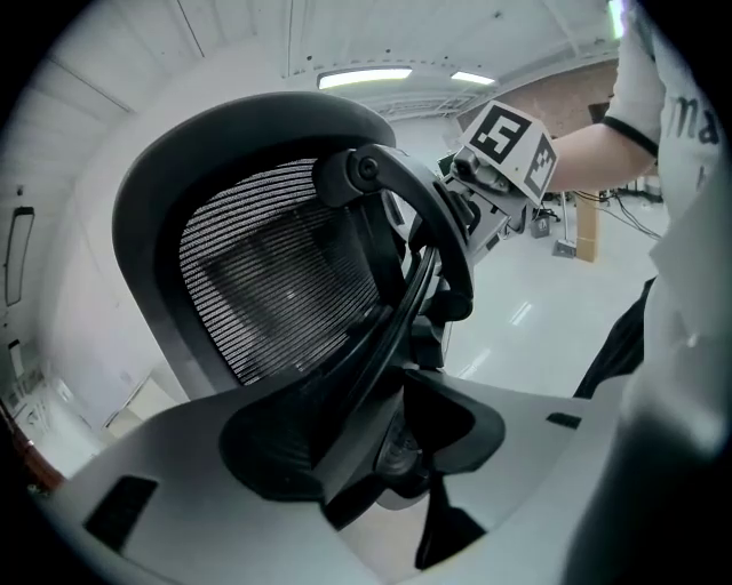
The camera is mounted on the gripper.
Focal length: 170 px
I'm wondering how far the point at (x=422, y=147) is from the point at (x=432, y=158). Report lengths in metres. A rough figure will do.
approximately 0.4 m
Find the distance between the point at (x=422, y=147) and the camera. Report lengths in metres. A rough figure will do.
approximately 3.6 m
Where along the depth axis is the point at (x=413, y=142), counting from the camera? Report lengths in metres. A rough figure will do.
approximately 3.5 m
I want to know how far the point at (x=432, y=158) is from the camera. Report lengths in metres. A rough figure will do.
approximately 3.7 m
